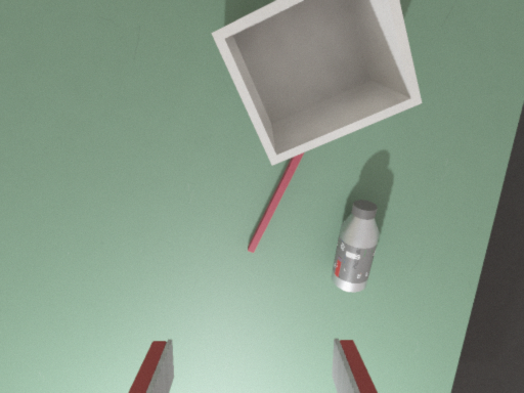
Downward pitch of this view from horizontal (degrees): 63
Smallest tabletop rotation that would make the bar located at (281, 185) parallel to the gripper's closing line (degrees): 68
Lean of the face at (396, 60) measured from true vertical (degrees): 0
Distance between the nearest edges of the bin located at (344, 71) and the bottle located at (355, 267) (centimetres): 12.7
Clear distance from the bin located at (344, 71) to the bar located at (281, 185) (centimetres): 0.6
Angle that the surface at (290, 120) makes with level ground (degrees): 88
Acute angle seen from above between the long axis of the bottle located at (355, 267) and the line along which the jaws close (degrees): 88
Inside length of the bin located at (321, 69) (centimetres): 12.3
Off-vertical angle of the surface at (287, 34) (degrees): 90
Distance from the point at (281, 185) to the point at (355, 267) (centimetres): 14.7
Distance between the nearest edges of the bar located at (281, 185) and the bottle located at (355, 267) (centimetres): 8.7
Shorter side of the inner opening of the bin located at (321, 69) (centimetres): 10.4
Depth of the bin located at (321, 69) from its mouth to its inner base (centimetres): 10.9
